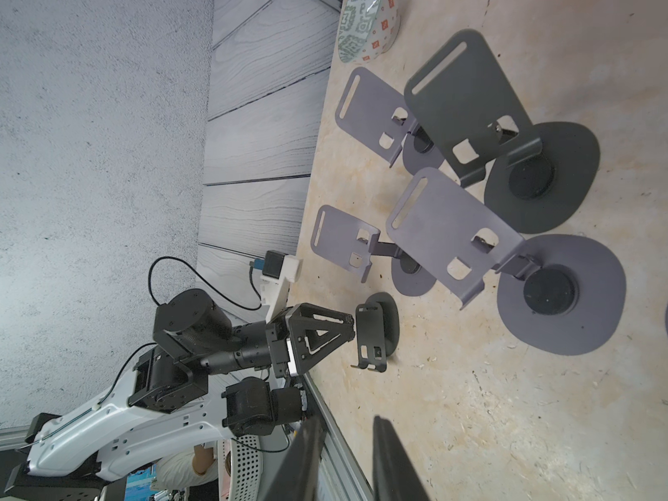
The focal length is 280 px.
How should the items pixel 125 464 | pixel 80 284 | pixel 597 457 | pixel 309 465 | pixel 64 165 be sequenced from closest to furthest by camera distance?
1. pixel 309 465
2. pixel 597 457
3. pixel 125 464
4. pixel 64 165
5. pixel 80 284

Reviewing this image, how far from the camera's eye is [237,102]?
24.80 inches

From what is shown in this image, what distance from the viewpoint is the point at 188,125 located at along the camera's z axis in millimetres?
609

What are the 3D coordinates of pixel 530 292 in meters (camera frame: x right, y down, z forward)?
(0.156, 0.031, 0.215)

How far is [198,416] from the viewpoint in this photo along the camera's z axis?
1.508ft

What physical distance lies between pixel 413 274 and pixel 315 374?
0.313 metres

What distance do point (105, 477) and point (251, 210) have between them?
512 millimetres

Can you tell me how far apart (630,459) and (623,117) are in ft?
0.666

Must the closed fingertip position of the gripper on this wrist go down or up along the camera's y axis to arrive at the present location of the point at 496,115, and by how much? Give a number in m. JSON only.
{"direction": "up", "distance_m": 0.134}

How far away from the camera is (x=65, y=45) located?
1.678ft

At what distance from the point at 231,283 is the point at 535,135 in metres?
0.691

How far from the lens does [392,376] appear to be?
1.147 ft

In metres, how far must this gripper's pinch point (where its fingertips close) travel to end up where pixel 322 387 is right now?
0.461

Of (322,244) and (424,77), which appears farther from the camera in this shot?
(322,244)

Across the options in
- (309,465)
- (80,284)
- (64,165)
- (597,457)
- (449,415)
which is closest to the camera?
(309,465)

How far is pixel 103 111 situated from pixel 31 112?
3.89 inches

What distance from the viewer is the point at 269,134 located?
2.199ft

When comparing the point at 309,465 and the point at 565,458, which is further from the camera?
the point at 565,458

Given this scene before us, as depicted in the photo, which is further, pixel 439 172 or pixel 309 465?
pixel 439 172

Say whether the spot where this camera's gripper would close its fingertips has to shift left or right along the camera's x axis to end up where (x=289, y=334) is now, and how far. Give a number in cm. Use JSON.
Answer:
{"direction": "left", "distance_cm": 5.9}

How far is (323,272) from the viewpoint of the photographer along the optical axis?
0.556m

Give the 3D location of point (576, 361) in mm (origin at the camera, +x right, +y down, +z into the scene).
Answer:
(172, 74, 187)

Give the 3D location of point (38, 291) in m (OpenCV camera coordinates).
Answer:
(-0.580, 0.076, 0.576)

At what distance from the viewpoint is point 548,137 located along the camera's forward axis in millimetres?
220

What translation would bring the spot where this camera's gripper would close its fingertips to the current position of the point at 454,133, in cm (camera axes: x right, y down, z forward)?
(8.0, -13.2, 10.6)

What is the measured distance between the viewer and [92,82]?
0.536 meters

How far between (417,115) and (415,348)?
0.764 feet
